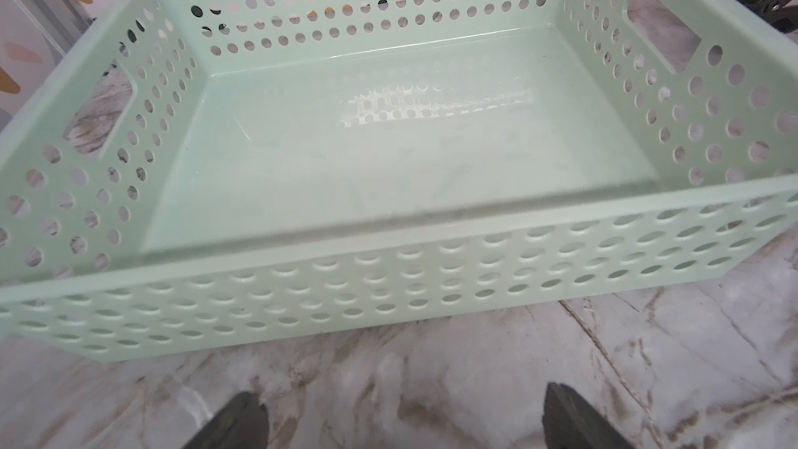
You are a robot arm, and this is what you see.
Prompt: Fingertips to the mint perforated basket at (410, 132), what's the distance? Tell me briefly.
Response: The fingertips are 180mm from the mint perforated basket at (410, 132).

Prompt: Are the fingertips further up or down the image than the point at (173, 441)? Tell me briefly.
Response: In the image, the fingertips appear further up.

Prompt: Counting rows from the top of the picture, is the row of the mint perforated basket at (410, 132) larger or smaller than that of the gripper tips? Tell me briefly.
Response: The row number is smaller for the mint perforated basket at (410, 132).

